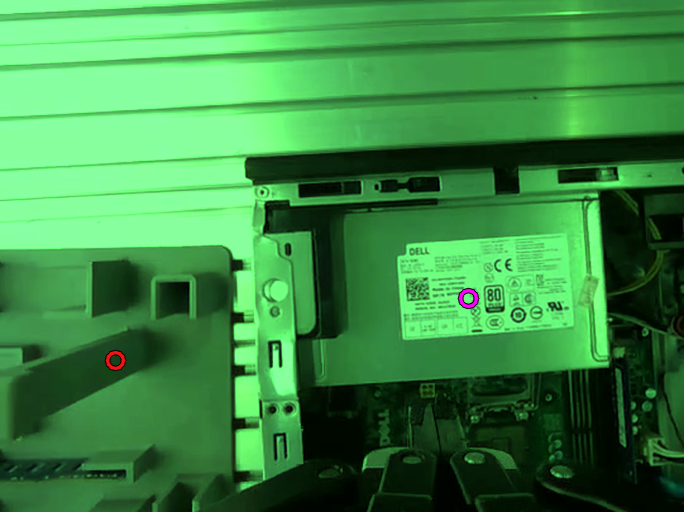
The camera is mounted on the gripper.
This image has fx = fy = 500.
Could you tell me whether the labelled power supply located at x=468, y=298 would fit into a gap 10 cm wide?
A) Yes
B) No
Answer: A
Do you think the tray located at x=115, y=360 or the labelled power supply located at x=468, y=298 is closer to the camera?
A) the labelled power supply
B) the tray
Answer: A
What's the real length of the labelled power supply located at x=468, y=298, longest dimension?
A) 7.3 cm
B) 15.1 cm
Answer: B
